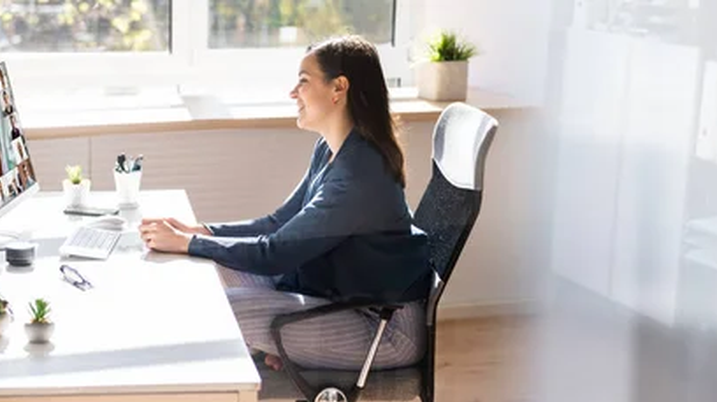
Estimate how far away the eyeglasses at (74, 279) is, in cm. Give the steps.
Edges: (59, 267), (92, 288)
True size ≈ 6.1 cm
Size in pixels = √((92 − 59)² + (288 − 267)²) = 39 px
Focal length ≈ 1410 px
Depth = focal length × true size / size in pixels = 1410 × 6.1 / 39 = 220.5 cm
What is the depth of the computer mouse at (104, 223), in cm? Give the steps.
Edges: (88, 223), (125, 224)
True size ≈ 6.7 cm
Size in pixels = √((125 − 88)² + (224 − 223)²) = 37 px
Depth = focal length × true size / size in pixels = 1410 × 6.7 / 37 = 255.3 cm
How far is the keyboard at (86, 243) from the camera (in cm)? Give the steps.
Edges: (60, 253), (122, 232)
True size ≈ 11.2 cm
Size in pixels = √((122 − 60)² + (253 − 232)²) = 65 px
Depth = focal length × true size / size in pixels = 1410 × 11.2 / 65 = 243.0 cm
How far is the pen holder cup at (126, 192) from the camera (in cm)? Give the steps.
Edges: (128, 171), (128, 209)
True size ≈ 7.3 cm
Size in pixels = 209 − 171 = 38 px
Depth = focal length × true size / size in pixels = 1410 × 7.3 / 38 = 270.9 cm
